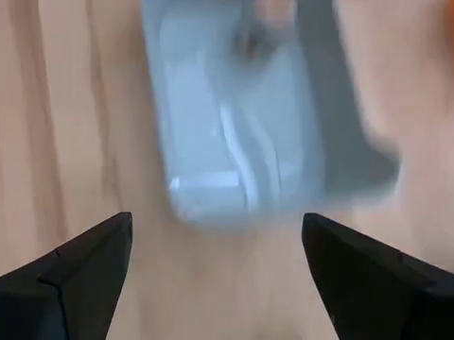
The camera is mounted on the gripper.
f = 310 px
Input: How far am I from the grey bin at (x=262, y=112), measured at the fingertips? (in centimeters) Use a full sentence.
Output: The grey bin at (x=262, y=112) sits 17.4 cm from the gripper's fingertips.
